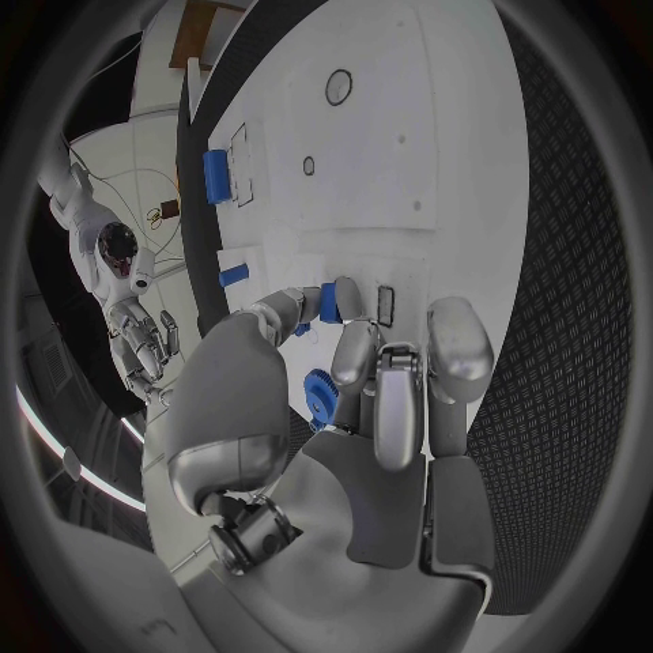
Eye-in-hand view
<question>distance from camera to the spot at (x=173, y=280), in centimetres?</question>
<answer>110.3 cm</answer>
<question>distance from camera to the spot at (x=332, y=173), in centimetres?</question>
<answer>10.7 cm</answer>
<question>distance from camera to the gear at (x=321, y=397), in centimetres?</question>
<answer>17.0 cm</answer>
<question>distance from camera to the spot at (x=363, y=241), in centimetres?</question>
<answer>11.4 cm</answer>
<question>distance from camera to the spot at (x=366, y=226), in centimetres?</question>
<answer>10.5 cm</answer>
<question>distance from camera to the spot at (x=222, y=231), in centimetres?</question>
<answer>25.9 cm</answer>
